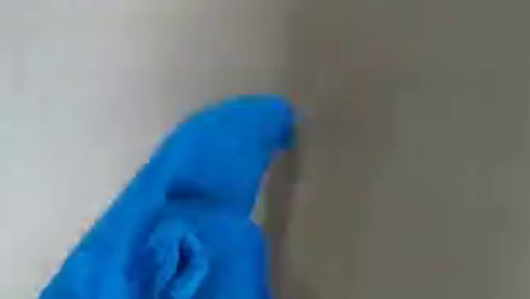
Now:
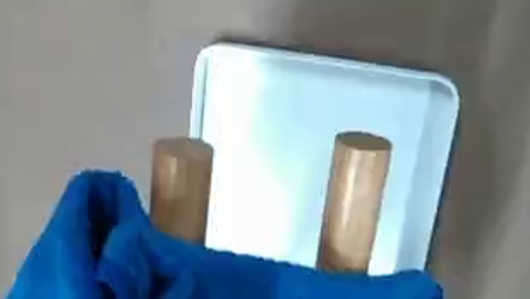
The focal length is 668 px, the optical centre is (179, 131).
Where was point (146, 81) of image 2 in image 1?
out of view
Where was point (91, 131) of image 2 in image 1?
out of view
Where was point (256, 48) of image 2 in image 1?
out of view
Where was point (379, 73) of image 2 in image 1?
out of view
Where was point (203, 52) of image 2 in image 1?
out of view
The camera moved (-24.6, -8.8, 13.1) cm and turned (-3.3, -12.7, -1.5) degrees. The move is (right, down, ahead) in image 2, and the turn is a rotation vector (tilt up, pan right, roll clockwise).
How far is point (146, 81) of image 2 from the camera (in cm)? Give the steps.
Match in image 1: out of view, so can't triangulate
Estimated depth ≈ 30.0 cm
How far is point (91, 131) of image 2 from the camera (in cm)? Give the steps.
Match in image 1: out of view, so can't triangulate
Estimated depth ≈ 31.8 cm
